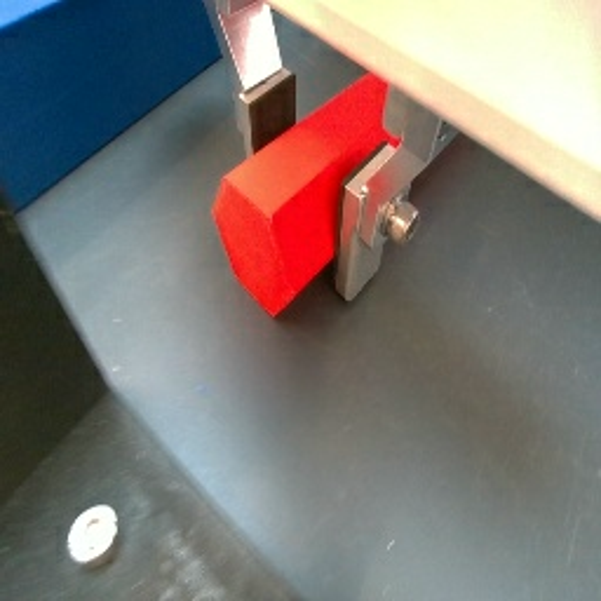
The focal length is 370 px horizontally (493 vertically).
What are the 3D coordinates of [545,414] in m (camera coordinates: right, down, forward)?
(0.084, 0.028, 0.121)

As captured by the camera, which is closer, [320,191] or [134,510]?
[134,510]

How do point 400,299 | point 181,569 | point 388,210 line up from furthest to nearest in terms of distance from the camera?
point 400,299 → point 388,210 → point 181,569

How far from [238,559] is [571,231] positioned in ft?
0.56

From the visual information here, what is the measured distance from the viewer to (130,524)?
94mm

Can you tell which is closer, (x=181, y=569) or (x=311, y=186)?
(x=181, y=569)

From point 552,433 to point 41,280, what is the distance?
14.9 cm

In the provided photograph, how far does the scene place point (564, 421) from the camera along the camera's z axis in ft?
0.39

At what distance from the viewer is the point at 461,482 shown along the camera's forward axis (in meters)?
0.11

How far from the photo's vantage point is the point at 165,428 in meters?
0.11

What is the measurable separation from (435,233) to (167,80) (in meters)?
0.15

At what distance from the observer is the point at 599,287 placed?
14.7 cm

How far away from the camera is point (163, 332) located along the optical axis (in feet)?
0.43

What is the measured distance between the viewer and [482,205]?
0.17m

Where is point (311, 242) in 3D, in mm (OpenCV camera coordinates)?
(6, -14, 121)

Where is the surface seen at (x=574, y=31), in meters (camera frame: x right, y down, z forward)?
(0.042, -0.030, 0.055)

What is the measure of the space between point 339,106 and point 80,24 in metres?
0.11

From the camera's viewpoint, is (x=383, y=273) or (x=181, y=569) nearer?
(x=181, y=569)

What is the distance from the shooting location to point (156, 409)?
0.12 metres

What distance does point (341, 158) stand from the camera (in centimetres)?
12.0

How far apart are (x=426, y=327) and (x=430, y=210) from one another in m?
0.05

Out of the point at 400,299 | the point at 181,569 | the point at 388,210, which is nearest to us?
the point at 181,569

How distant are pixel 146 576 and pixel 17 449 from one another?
4.1 centimetres
